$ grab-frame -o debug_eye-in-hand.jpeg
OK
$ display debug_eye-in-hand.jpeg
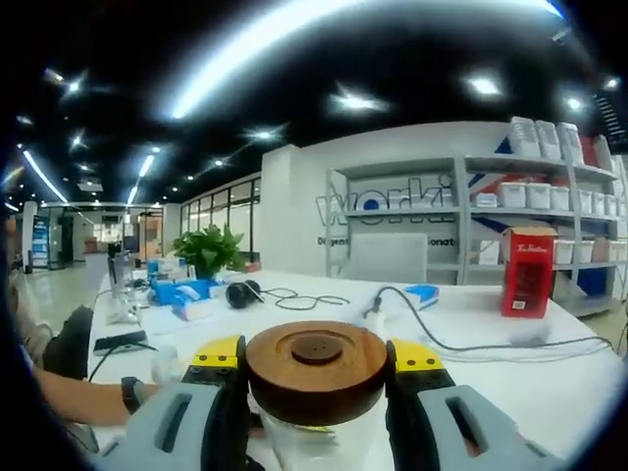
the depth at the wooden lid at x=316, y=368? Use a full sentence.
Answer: The photo places the wooden lid at x=316, y=368 at a depth of 0.3 ft.
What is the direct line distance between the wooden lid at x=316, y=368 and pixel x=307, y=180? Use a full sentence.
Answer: The direct distance between the wooden lid at x=316, y=368 and pixel x=307, y=180 works out to 11.2 ft.
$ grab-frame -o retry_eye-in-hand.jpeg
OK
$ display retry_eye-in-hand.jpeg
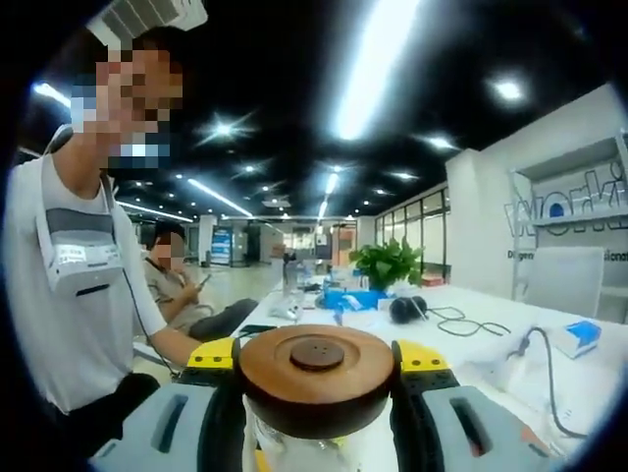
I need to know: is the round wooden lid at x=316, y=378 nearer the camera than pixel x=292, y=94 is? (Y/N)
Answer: Y
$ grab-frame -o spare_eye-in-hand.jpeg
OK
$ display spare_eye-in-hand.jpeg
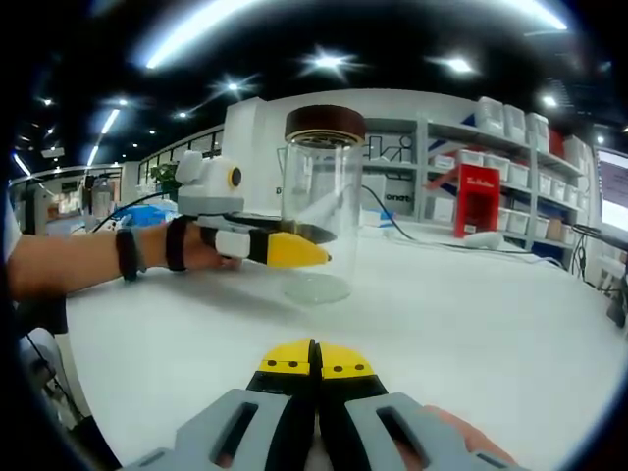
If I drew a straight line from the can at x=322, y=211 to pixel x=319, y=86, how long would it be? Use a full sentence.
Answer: The distance of the can at x=322, y=211 from pixel x=319, y=86 is about 10.7 ft.
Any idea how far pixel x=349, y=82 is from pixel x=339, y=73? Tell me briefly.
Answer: The distance separating pixel x=349, y=82 and pixel x=339, y=73 is roughly 0.8 ft.
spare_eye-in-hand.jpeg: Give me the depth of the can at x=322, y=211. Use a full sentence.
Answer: The photo places the can at x=322, y=211 at a depth of 0.6 ft.
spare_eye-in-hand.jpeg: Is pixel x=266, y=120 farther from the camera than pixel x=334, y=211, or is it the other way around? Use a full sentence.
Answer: Given pixel x=266, y=120 and pixel x=334, y=211, the farther one from the lens is pixel x=266, y=120.
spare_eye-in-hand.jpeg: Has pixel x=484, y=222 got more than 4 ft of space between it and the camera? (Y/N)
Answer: N
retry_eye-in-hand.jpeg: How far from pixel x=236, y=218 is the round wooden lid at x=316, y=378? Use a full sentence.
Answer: In the real scene, the round wooden lid at x=316, y=378 and pixel x=236, y=218 are separated by 19.8 ft, point to point.
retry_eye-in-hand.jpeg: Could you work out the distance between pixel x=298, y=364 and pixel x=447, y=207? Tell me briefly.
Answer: The estimated distance from pixel x=447, y=207 to pixel x=298, y=364 is 15.8 ft.
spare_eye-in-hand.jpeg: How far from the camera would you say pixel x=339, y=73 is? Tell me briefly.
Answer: Along the camera's viewing axis, pixel x=339, y=73 is 7.1 ft out.
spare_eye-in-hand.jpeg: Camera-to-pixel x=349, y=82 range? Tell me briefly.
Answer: The scene depth at pixel x=349, y=82 is 7.7 ft.
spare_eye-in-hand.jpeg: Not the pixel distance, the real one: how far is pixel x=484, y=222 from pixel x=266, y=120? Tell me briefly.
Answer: The estimated distance from pixel x=266, y=120 to pixel x=484, y=222 is 11.1 ft.
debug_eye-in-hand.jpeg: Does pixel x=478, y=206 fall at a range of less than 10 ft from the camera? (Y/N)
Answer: Y
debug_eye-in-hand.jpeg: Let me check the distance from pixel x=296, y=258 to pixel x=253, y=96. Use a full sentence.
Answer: A string stretched from pixel x=296, y=258 to pixel x=253, y=96 would measure 8.3 ft.
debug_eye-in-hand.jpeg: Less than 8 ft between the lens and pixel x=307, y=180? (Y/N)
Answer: N
